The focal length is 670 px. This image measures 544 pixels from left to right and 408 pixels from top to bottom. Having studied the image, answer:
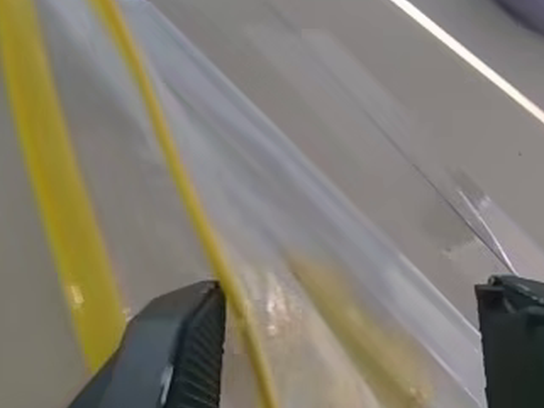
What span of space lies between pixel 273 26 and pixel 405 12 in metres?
0.124

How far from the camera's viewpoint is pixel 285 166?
0.784 feet

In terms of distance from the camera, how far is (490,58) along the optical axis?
0.413 meters

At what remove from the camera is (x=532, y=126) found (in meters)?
0.368

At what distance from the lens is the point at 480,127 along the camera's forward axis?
336 millimetres

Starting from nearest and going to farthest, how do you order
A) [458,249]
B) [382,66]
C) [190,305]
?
[190,305] → [458,249] → [382,66]

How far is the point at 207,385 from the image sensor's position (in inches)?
3.59

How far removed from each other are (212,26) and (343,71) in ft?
0.210

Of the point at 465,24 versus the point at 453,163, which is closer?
the point at 453,163

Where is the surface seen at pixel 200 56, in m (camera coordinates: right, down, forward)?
(-0.027, -0.057, 0.264)

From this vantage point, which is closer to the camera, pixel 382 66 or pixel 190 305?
pixel 190 305

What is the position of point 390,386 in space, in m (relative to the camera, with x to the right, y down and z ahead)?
(0.034, 0.053, 0.188)

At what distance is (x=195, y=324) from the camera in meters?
0.086

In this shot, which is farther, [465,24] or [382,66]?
[465,24]

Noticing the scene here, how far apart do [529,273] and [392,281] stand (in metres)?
0.073

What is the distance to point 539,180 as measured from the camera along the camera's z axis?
32.5cm

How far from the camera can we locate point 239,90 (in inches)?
10.23

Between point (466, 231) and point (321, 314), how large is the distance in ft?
0.306

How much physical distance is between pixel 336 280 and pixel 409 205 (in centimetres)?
6.2

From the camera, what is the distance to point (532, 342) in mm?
77

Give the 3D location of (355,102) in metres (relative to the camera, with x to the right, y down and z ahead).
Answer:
(0.037, -0.044, 0.295)

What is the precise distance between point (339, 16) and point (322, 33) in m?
0.031

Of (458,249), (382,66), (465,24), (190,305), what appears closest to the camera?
(190,305)
